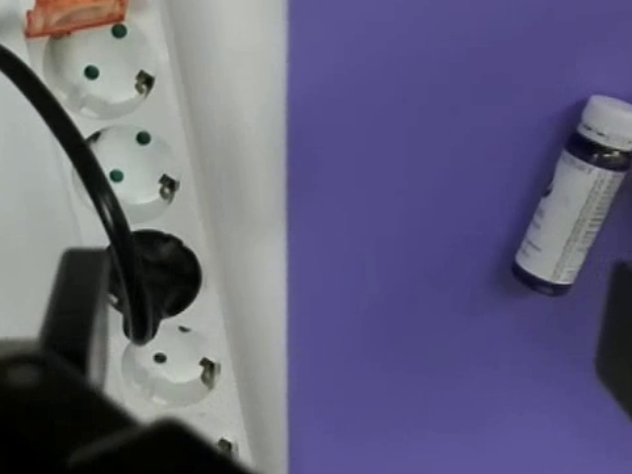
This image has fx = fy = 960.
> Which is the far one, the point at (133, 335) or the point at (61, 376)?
the point at (133, 335)
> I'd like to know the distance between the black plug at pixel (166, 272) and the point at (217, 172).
4.7 centimeters
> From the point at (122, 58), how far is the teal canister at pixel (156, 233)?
I can't tell, because I don't see any teal canister.
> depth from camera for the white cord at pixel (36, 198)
I can't tell, because I don't see any white cord.
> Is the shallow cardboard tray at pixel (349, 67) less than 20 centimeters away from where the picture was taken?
I don't see a shallow cardboard tray.
